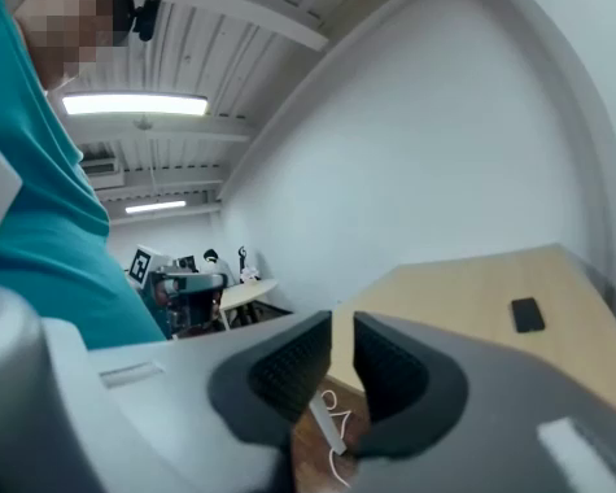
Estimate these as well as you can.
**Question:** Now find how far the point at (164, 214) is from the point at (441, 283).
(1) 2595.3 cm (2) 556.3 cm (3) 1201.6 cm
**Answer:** (2) 556.3 cm

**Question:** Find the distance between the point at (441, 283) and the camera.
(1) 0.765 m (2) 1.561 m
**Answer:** (1) 0.765 m

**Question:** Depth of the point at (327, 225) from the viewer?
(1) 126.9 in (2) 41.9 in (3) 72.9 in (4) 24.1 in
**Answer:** (3) 72.9 in

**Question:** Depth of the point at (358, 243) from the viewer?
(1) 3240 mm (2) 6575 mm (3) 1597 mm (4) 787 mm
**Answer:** (3) 1597 mm

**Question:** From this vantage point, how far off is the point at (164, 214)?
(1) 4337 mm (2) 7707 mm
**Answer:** (1) 4337 mm

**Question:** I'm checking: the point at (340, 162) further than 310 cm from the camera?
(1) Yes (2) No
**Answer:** (2) No

